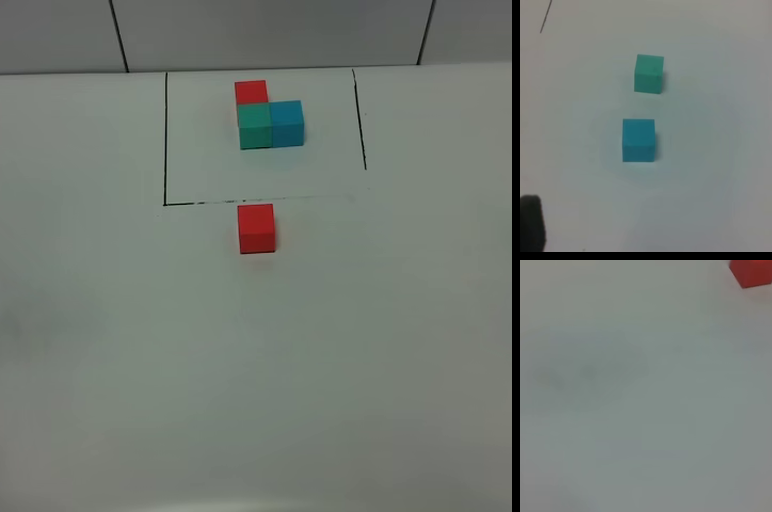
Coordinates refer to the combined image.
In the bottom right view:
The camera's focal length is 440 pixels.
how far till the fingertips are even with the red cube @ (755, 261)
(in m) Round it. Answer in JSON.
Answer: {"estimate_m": 0.40}
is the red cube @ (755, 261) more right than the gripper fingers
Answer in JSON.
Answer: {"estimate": true}
